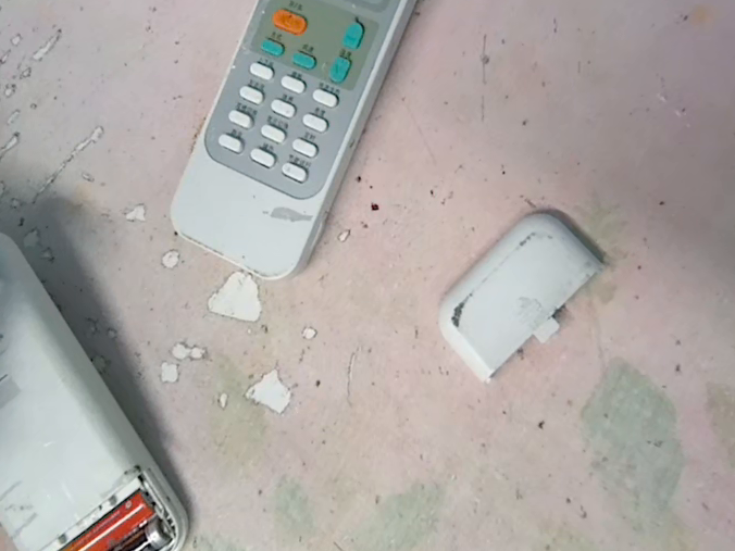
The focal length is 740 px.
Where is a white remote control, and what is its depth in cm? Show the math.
Location: (269, 160)
Endpoints: (236, 51), (371, 106)
Apparent size = sqrt((371 - 236)^2 + (106 - 51)^2) = 146 px
Physical size ≈ 5.6 cm
Depth = focal length * physical size / apparent size = 740 * 5.6 / 146 = 28.4 cm
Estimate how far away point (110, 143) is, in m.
0.301
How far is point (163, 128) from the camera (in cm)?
29.6
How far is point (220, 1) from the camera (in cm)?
29.7
